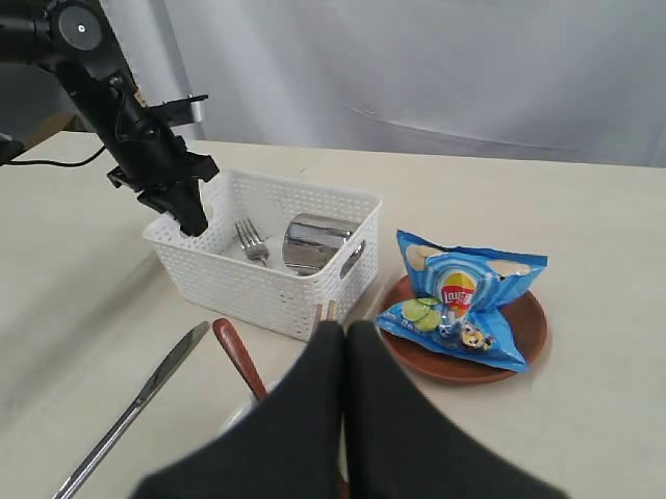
What does the basket at pixel (209,269) measure across? Reply in plain English.
Answer: I'd say 165 millimetres.
how far away is the basket at pixel (209,269) from the fork at pixel (253,244)
Reply in plain English.
Answer: About 140 millimetres apart.
Does the fork at pixel (253,244) or the basket at pixel (209,269) sit farther from the camera? Reply in plain English.
Answer: Farther: the fork
how long is the thing, the basket at pixel (209,269)
Reply in plain English.
Answer: Approximately 247 millimetres.
